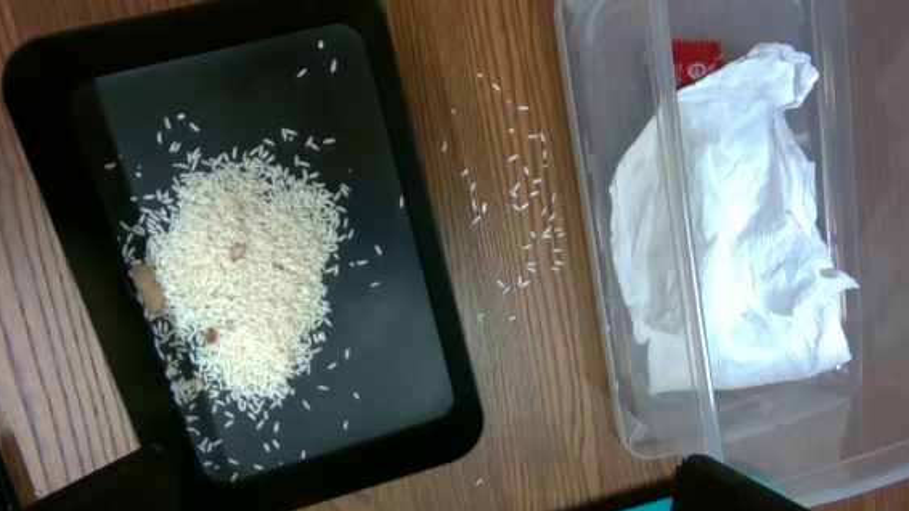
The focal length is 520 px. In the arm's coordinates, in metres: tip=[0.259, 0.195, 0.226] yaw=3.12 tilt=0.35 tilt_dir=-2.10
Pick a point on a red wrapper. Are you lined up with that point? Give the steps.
Red wrapper: pixel (699, 57)
Going straight down, the gripper lands at: (359, 289)
Offset right in the image ≈ 0.186 m
Offset up in the image ≈ 0.135 m
Image right, in the arm's axes = (cos(yaw), sin(yaw)) = (cos(3.12), sin(3.12)) = (-1.000, 0.022)
Image up, in the arm's axes = (-sin(yaw), cos(yaw)) = (-0.022, -1.000)
Move = offset right × image right + offset up × image up = 0.186 × (-1.000, 0.022) + 0.135 × (-0.022, -1.000) = (-0.189, -0.131) m
New position = tip + move = (0.259, 0.195) + (-0.189, -0.131) = (0.070, 0.064) m
Length of the move = √((-0.189)² + (-0.131)²) = 0.230 m
Lined up (within 0.02 m)? 0.230 ≥ 0.02, so no
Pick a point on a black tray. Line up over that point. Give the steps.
Black tray: pixel (203, 61)
Going straight down, the gripper lands at: (359, 289)
Offset right in the image ≈ -0.086 m
Offset up in the image ≈ 0.129 m
Image right, in the arm's axes = (cos(yaw), sin(yaw)) = (cos(3.12), sin(3.12)) = (-1.000, 0.022)
Image up, in the arm's axes = (-sin(yaw), cos(yaw)) = (-0.022, -1.000)
Move = offset right × image right + offset up × image up = -0.086 × (-1.000, 0.022) + 0.129 × (-0.022, -1.000) = (0.083, -0.131) m
New position = tip + move = (0.259, 0.195) + (0.083, -0.131) = (0.342, 0.064) m
Length of the move = √(0.083² + (-0.131)²) = 0.155 m
Lined up before the move (within 0.02 m)? 0.155 ≥ 0.02, so no
